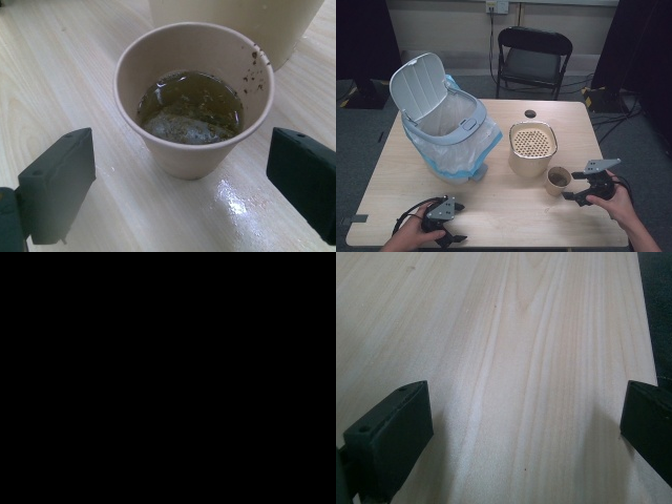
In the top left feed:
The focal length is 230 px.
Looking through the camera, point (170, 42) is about 12.8cm away.
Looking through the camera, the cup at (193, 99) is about 13.8cm away.
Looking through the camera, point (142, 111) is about 13.6cm away.
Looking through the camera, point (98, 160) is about 17.6cm away.
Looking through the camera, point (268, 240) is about 14.4cm away.
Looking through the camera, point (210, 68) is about 14.0cm away.
